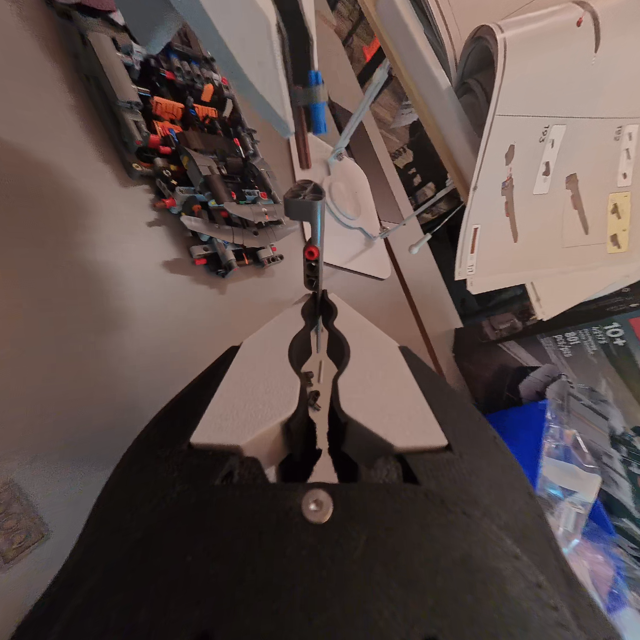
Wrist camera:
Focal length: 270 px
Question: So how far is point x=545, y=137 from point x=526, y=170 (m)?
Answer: 0.03 m

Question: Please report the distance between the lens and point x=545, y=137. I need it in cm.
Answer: 23 cm

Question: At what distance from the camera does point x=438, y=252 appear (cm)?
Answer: 105 cm

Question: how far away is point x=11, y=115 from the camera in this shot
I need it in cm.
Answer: 18 cm

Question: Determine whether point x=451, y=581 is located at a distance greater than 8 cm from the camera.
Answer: no

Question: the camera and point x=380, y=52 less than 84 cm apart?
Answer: no

